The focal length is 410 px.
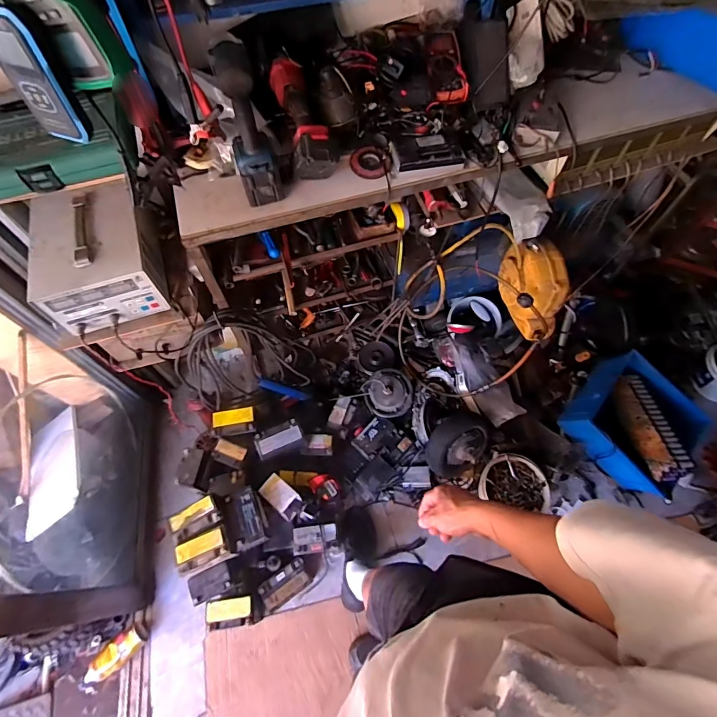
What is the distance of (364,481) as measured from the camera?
134.9 centimetres

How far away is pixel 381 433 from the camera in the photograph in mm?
1479

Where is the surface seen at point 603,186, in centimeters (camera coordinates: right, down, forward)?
(67.7, -48.3, 110.5)

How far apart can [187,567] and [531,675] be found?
3.489 feet

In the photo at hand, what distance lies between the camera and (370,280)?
3.937 feet

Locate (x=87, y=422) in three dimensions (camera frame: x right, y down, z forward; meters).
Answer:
(-0.833, 0.189, 1.278)

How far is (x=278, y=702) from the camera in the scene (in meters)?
1.265

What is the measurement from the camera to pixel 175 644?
1.300m

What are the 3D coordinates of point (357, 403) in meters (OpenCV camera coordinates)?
(-0.003, 0.156, 1.537)

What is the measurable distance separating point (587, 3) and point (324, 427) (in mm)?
1364

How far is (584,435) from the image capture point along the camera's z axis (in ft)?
4.580

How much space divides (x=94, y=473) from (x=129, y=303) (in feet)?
2.469

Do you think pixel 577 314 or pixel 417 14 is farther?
pixel 577 314

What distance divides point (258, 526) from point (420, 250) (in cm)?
100.2

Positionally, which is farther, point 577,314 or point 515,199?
point 577,314

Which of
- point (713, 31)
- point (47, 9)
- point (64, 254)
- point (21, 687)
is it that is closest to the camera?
point (47, 9)

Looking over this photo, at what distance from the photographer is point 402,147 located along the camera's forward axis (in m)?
0.851

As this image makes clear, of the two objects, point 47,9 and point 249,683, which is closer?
point 47,9

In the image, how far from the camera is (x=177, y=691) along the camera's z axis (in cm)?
126.5

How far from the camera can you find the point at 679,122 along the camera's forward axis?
3.320ft

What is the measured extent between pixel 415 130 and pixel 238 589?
4.435 feet

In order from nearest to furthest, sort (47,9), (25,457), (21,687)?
1. (47,9)
2. (25,457)
3. (21,687)

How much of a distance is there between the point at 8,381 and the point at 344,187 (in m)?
1.062
